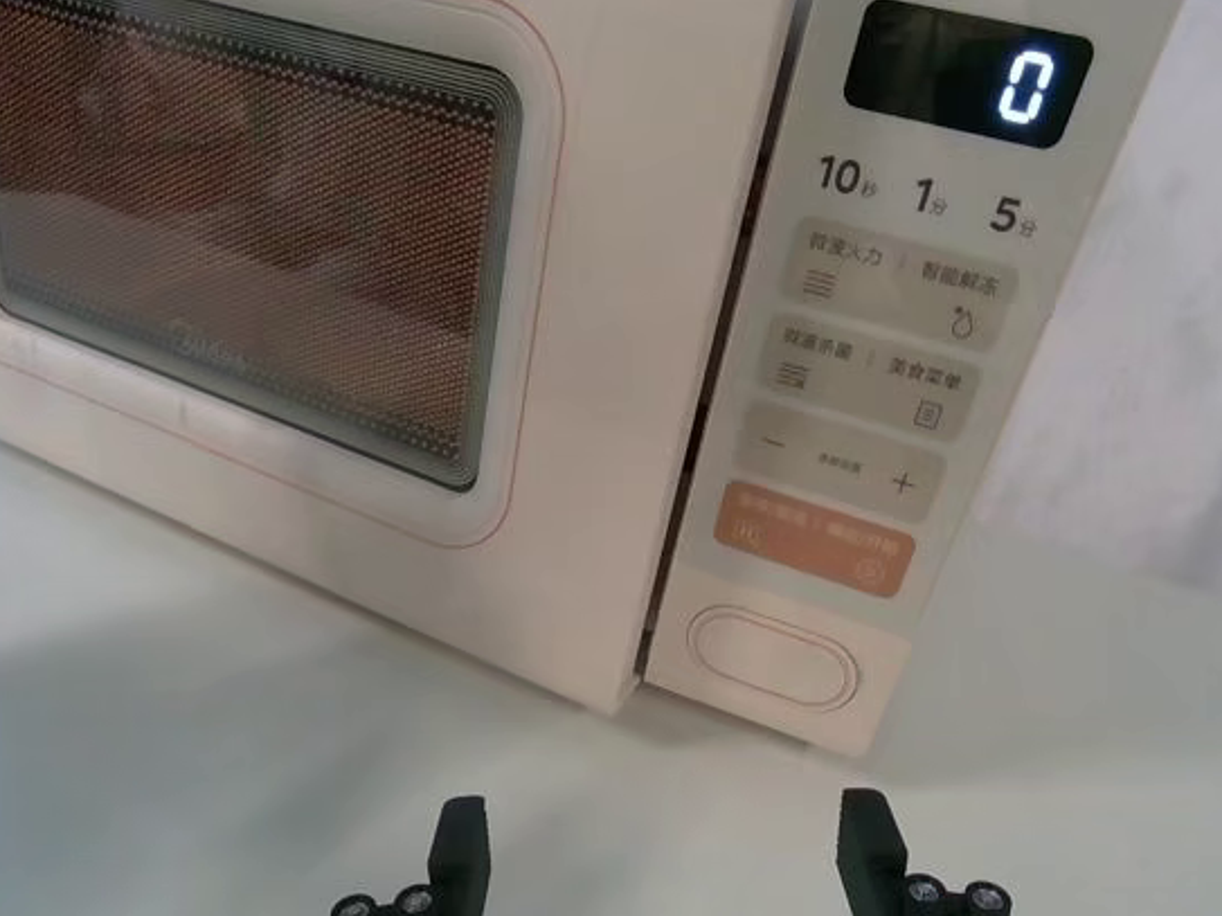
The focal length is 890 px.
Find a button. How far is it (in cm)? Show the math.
Position in the image: (779, 651)
Edges: (692, 629), (855, 689)
Apparent span = √((855 - 692)² + (689 - 629)²) = 174 px
Physical span ≈ 5.7 cm
Depth = focal length × physical span / apparent span = 890 × 5.7 / 174 = 29.2 cm
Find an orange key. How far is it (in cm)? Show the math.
Position in the image: (815, 550)
Edges: (721, 508), (905, 569)
Apparent span = √((905 - 721)² + (569 - 508)²) = 194 px
Physical span ≈ 5.8 cm
Depth = focal length × physical span / apparent span = 890 × 5.8 / 194 = 26.6 cm
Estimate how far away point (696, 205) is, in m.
0.23
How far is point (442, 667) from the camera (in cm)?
32.3
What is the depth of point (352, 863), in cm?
24.3
